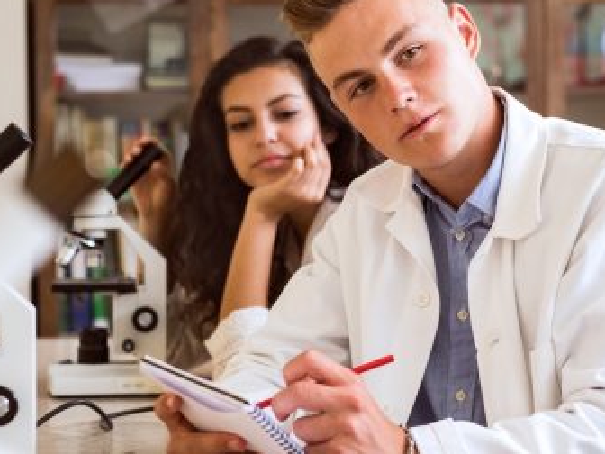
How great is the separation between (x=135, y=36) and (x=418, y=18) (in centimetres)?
236

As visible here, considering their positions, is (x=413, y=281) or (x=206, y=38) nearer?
(x=413, y=281)

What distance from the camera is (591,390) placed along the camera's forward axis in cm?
139

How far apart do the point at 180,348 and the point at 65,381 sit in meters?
0.54

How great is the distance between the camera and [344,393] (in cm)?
128

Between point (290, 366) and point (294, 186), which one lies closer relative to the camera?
point (290, 366)

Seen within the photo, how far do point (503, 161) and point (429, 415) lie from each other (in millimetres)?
361

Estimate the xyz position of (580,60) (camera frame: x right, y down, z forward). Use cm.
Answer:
(93, -56, 407)

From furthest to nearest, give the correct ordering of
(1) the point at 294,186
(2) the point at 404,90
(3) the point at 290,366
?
(1) the point at 294,186, (2) the point at 404,90, (3) the point at 290,366

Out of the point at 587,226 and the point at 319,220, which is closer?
the point at 587,226

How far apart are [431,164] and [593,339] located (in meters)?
0.37

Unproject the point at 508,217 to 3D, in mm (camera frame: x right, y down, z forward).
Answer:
(264, -13, 1567)

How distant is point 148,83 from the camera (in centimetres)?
400

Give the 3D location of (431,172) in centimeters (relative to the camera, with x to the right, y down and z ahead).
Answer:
(18, -8, 173)

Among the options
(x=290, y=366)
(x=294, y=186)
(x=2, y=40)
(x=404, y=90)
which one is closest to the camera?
(x=290, y=366)

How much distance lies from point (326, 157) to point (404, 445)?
1329 millimetres

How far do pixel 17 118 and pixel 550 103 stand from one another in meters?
1.71

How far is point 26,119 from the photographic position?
381cm

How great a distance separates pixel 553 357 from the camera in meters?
1.50

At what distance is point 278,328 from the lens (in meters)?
1.82

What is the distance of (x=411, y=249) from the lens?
1699 millimetres

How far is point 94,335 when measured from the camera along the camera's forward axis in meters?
2.21

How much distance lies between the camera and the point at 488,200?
167cm
